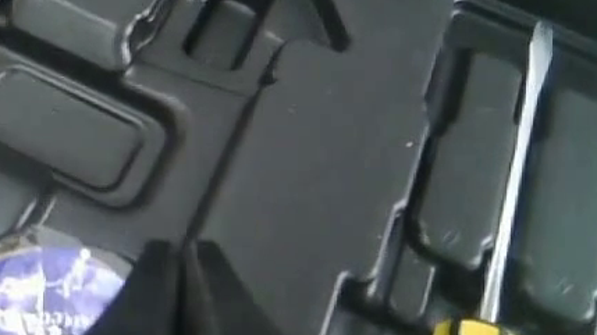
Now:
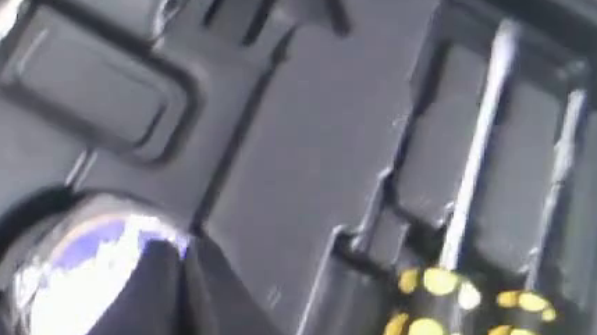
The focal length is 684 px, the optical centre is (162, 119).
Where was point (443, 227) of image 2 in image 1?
[480, 268]
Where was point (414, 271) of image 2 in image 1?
[447, 323]
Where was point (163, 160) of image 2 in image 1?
[137, 204]
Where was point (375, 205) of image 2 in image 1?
[391, 245]
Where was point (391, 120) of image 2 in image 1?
[405, 142]
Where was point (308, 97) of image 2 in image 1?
[302, 123]
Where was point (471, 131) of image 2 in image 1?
[505, 151]
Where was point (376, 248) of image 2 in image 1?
[397, 297]
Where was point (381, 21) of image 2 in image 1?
[386, 32]
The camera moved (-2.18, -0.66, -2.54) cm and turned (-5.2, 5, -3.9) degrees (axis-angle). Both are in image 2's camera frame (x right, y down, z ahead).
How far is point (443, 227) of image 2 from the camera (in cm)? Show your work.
Same point in image 1: (480, 268)
Lens distortion: small
Corrected for the turn = (480, 268) rotated by (5.2, -5, 3.9) degrees = (397, 218)
Parallax in x = 397 - 443 = -46 px
Pixels from centre = 397 - 162 = 235 px
Depth = (focal length × move right - pixels from centre × move ahead) / parallax = (684 × (-2.18) - 235 × (-2.54)) / (-46) = (-1491.12 - (-596.9)) / (-46) = -894.22 / (-46) = 19.4 cm
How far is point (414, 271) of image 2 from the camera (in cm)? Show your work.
Same point in image 1: (447, 323)
Lens distortion: small
Corrected for the turn = (447, 323) rotated by (5.2, -5, 3.9) degrees = (362, 268)
Parallax in x = 362 - 414 = -52 px
Pixels from centre = 362 - 162 = 200 px
Depth = (focal length × move right - pixels from centre × move ahead) / parallax = (684 × (-2.18) - 200 × (-2.54)) / (-52) = (-1491.12 - (-508)) / (-52) = -983.12 / (-52) = 18.9 cm
